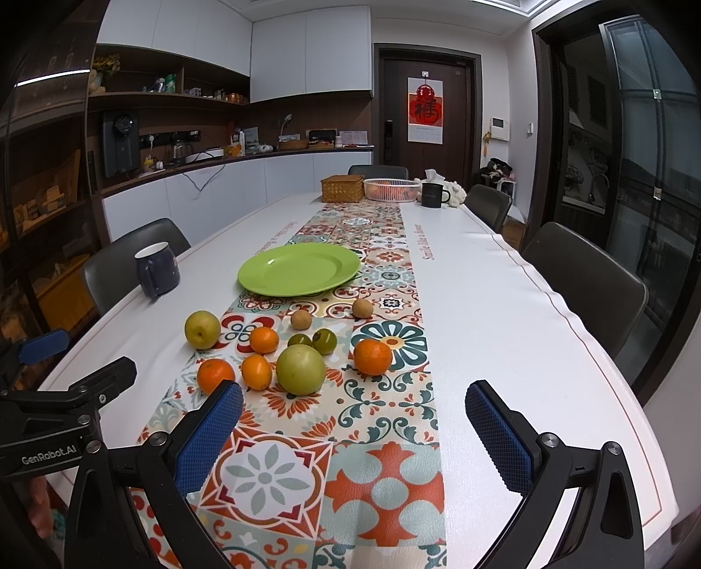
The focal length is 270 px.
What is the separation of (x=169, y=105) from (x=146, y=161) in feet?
1.629

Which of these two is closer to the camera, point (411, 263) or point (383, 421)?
point (383, 421)

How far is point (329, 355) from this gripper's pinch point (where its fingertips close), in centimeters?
18.2

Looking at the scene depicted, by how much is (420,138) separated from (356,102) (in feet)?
2.249

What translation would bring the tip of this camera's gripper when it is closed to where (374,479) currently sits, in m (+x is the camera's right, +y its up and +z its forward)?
(0.014, -0.103, 0.050)

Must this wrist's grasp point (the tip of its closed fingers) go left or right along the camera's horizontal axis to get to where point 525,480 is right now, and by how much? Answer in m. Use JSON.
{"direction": "right", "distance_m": 0.050}

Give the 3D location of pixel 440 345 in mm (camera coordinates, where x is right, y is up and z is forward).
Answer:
(106, -54, 317)

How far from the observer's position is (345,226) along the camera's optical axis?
74.7 cm

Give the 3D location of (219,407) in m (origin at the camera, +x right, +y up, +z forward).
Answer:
(-0.051, -0.040, 0.087)

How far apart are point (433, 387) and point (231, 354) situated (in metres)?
0.238

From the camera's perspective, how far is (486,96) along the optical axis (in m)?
1.667

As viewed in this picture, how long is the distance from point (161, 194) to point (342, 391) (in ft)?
4.217

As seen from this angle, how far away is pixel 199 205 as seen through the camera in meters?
1.264

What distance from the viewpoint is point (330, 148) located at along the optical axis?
1917 millimetres

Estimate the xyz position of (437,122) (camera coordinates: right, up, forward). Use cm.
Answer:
(76.8, 167.0, 203.0)

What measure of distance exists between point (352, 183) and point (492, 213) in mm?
555

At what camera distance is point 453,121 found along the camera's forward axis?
2001mm

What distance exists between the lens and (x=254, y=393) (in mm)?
254

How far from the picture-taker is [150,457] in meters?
0.051

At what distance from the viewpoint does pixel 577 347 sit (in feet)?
0.970

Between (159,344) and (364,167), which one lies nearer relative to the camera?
(159,344)

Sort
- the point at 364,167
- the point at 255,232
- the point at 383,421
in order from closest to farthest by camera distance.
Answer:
1. the point at 383,421
2. the point at 255,232
3. the point at 364,167

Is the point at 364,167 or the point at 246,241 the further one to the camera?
the point at 364,167

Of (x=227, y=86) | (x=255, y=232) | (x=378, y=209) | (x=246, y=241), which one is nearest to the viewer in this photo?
(x=246, y=241)

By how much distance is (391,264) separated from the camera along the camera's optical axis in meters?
0.521

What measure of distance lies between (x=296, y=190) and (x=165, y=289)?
6.155 feet

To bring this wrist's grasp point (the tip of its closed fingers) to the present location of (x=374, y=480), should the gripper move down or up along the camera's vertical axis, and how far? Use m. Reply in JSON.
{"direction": "down", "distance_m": 0.104}
